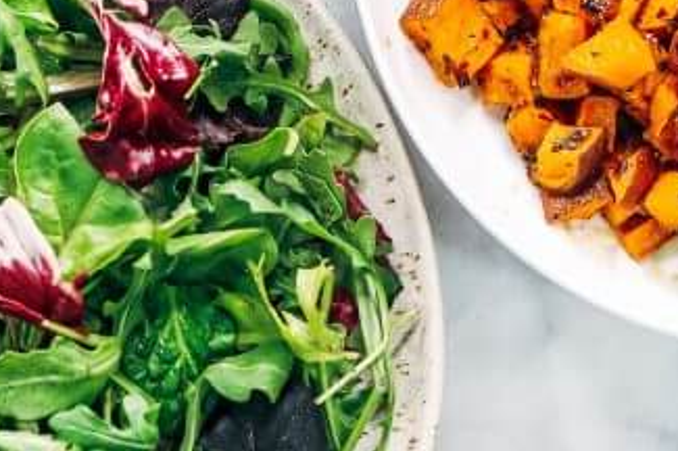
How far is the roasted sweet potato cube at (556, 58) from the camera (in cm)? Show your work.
Edge pixels: (560, 11), (559, 100)
Actual size ~ 2.1 cm
Size in the image = sqrt((560 - 559)**2 + (100 - 11)**2) = 89 px
Focal length ~ 3360 px
Distance = focal length * actual size / size in the image = 3360 * 2.1 / 89 = 79.3 cm
